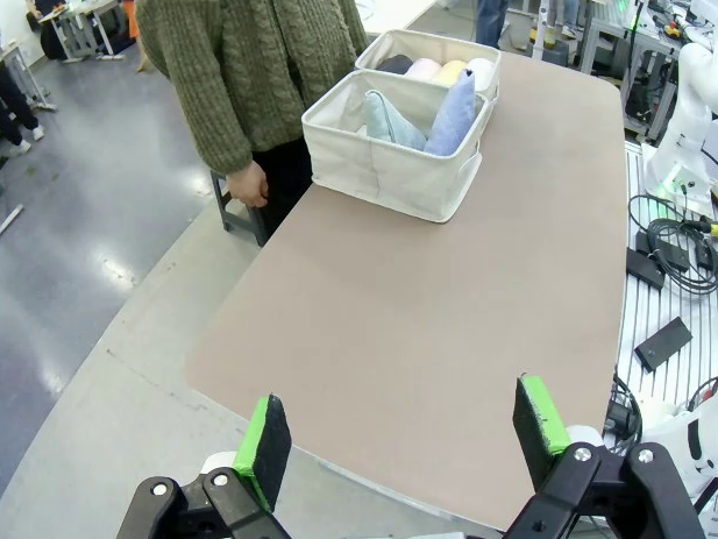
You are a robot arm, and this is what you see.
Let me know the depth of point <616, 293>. 60.7 cm
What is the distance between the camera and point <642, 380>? 65.0 cm
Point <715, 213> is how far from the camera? 86.7 cm
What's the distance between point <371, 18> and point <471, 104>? 90.7 cm
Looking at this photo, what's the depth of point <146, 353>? 156.9 cm
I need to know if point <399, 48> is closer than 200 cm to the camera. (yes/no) yes
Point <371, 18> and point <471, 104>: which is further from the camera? point <371, 18>
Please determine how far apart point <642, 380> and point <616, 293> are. 20.5 cm
